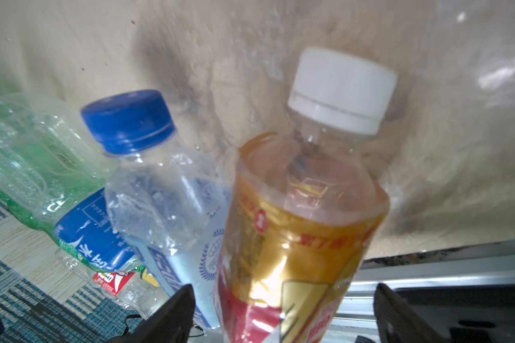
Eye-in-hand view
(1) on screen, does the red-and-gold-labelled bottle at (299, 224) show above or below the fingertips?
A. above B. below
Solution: A. above
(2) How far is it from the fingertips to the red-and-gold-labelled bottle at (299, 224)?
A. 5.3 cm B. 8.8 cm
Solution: A. 5.3 cm
